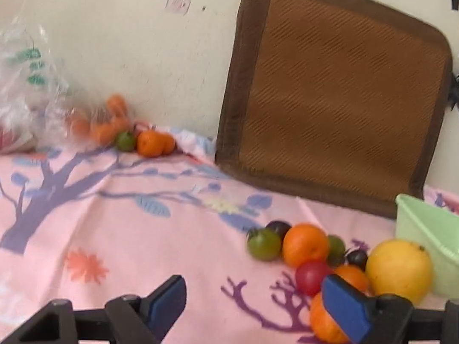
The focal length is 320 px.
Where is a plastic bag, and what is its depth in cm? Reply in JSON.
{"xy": [4, 68], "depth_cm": 27.2}
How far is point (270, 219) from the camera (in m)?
0.34
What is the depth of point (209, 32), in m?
0.41
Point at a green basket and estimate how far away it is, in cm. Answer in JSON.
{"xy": [447, 236], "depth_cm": 41.6}
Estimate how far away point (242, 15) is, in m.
0.39
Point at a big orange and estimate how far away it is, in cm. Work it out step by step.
Pixel: (305, 243)
Opposite edges: (282, 249), (327, 238)
Size in the image = √((327 − 282)² + (249 − 238)²) = 46 px
Physical size ≈ 3.9 cm
Depth = focal length × physical size / size in the image = 320 × 3.9 / 46 = 27.1 cm
